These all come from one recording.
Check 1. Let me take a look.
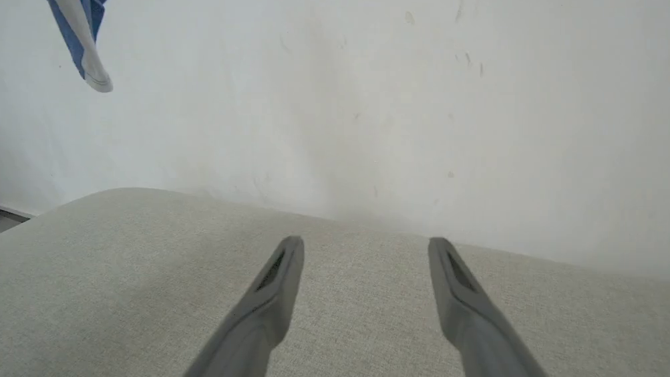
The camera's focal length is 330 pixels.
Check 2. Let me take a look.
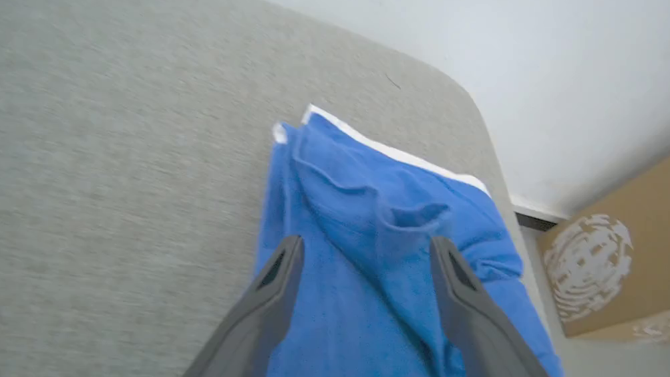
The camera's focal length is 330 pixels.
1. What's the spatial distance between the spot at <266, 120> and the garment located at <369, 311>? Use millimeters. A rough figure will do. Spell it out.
One hundred forty-six millimetres.
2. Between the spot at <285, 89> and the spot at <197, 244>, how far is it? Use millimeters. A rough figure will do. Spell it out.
One hundred forty-four millimetres.
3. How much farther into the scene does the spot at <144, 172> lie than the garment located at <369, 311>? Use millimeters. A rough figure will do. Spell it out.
Twenty-eight millimetres.
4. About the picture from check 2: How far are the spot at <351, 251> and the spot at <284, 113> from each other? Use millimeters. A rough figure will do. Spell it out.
One hundred twenty-seven millimetres.
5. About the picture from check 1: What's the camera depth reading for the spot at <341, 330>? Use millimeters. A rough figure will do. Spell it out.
Two hundred seventy-six millimetres.
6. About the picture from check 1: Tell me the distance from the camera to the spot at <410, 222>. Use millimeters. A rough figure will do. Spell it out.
Five hundred sixty-two millimetres.
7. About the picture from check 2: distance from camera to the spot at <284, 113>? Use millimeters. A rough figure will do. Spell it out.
Two hundred forty-four millimetres.
